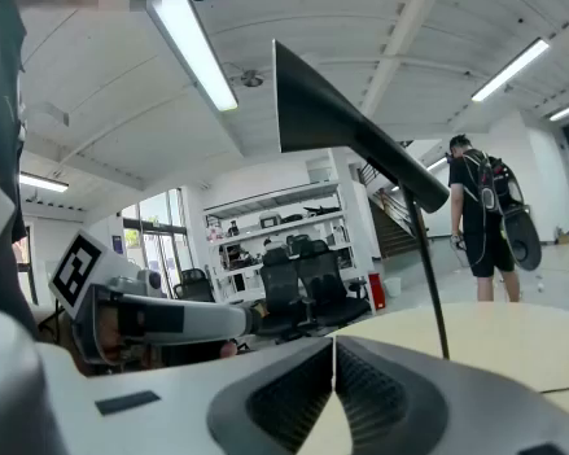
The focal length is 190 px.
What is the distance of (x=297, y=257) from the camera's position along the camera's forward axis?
7.108 feet

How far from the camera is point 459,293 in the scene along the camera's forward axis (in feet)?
5.917

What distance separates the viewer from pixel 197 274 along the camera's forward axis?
232.7cm

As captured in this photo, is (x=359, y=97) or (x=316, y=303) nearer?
(x=316, y=303)

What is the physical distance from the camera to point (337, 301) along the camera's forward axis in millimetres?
1908

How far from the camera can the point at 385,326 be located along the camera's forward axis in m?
0.592

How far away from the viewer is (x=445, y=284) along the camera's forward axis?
225.3 centimetres

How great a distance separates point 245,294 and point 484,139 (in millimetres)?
5634

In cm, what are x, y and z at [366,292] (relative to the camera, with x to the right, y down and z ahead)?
(104.4, 85.6, 231.6)

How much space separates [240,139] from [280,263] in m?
1.985

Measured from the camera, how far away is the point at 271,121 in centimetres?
262.2

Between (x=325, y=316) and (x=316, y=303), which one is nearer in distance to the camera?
(x=325, y=316)

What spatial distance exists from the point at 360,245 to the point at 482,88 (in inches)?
104.64

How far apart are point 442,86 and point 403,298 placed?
3.196 m

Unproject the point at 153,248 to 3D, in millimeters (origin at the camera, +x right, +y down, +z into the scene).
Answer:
(-4141, 582, 5916)

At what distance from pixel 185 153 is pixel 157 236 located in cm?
440.1

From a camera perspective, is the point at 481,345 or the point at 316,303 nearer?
the point at 481,345

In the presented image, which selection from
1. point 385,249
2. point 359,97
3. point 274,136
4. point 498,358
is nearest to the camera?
point 498,358

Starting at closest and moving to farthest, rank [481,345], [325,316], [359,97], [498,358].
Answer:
1. [498,358]
2. [481,345]
3. [325,316]
4. [359,97]

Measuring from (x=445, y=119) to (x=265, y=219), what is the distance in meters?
3.820

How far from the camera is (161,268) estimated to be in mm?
6042

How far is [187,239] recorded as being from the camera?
761.4 cm

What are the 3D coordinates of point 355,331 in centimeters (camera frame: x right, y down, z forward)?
(25.2, 39.1, 63.8)
